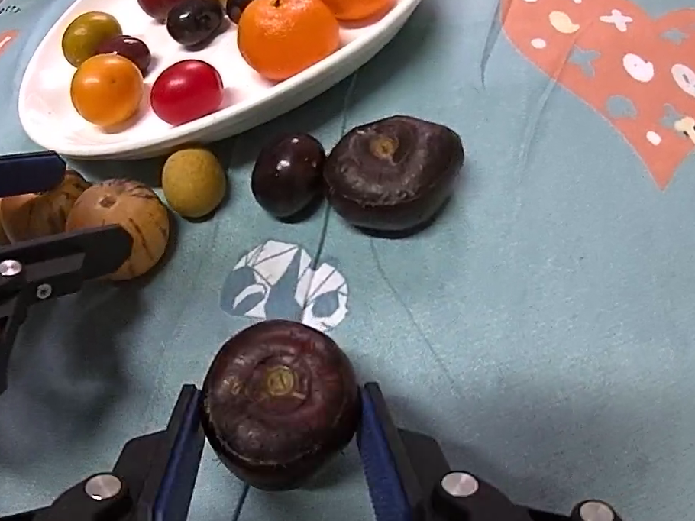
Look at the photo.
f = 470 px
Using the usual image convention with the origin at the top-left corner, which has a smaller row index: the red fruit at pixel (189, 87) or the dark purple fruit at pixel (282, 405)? the red fruit
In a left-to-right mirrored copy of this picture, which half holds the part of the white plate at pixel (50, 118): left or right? right
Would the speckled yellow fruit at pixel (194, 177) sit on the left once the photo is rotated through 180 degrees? no
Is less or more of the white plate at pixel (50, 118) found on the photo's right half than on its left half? less
